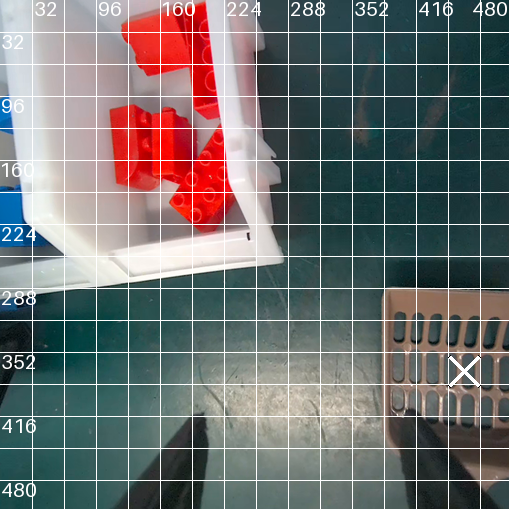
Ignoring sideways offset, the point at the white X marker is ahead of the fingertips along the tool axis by 84 millimeters.
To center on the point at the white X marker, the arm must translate right.
